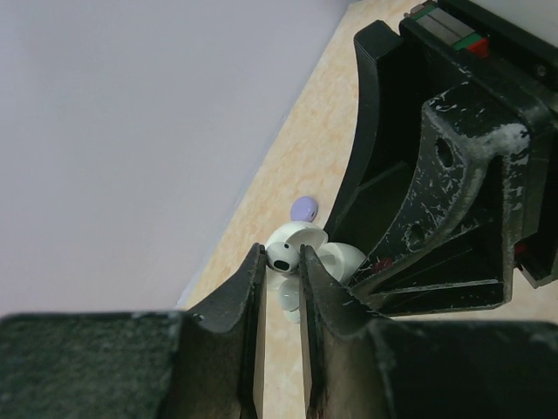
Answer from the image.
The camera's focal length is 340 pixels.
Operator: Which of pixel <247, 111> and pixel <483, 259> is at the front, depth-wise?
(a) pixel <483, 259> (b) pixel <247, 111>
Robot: (a)
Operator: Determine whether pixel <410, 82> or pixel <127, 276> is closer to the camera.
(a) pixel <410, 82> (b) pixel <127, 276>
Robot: (a)
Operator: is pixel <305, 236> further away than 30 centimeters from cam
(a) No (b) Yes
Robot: (a)
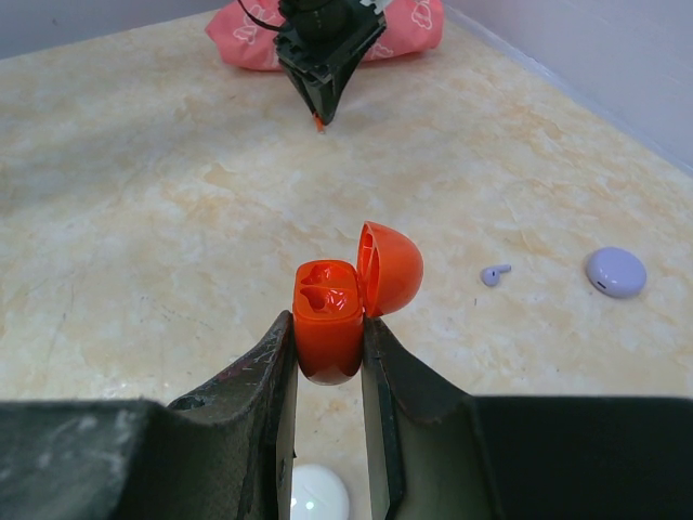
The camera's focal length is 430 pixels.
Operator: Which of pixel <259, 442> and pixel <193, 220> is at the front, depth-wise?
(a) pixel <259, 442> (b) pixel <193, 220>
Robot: (a)
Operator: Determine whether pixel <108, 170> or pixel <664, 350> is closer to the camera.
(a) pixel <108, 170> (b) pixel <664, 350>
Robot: (b)
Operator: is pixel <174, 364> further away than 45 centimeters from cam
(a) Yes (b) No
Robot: (b)
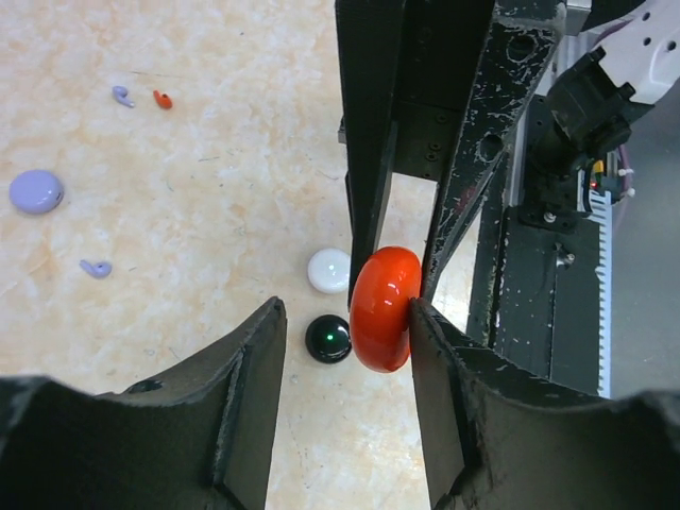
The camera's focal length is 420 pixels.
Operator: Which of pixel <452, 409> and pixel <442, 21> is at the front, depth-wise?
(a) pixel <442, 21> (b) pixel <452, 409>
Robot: (b)
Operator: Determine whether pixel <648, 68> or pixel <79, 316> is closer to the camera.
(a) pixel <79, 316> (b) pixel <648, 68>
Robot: (b)
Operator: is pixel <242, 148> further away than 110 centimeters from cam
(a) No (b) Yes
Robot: (a)
